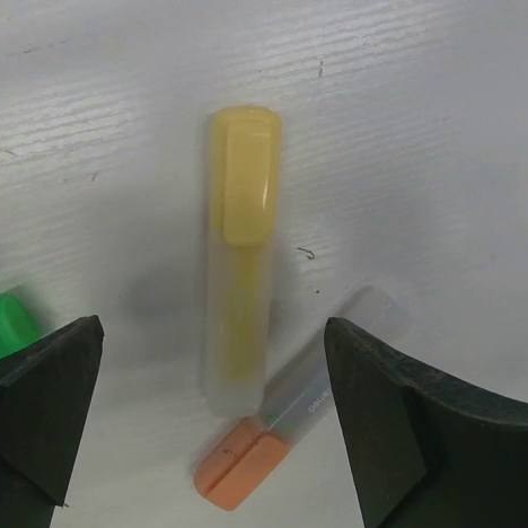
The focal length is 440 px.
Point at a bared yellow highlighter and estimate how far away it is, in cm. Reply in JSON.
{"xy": [245, 132], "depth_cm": 14.0}
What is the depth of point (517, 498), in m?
0.056
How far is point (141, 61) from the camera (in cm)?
14.4
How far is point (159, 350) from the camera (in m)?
0.178
